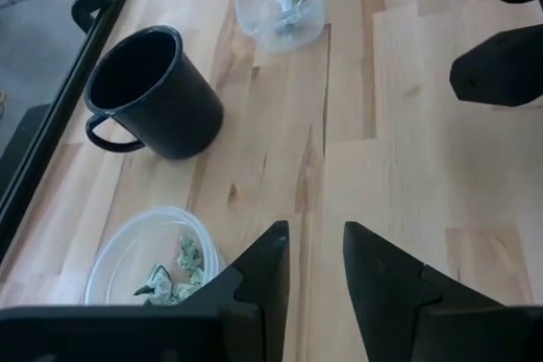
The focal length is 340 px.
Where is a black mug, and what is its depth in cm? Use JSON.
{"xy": [153, 91], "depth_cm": 26.9}
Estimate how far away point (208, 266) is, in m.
0.221
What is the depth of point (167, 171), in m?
0.347
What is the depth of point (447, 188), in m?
0.243
